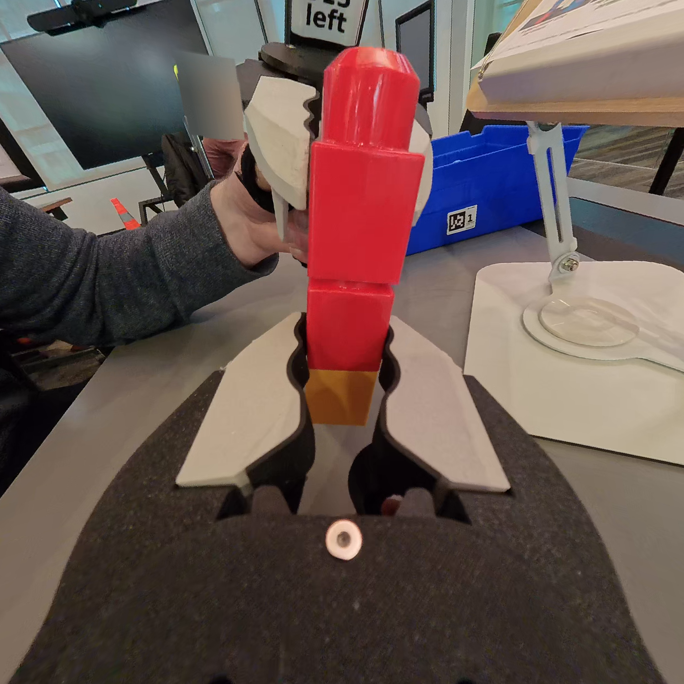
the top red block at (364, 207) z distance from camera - 8.4 centimeters
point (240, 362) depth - 9.4 centimeters
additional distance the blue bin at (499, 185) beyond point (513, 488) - 29.9 centimeters
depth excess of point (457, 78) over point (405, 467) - 393.1 centimeters
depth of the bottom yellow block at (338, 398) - 13.0 centimeters
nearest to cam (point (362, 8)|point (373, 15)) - point (362, 8)
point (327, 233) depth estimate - 8.8 centimeters
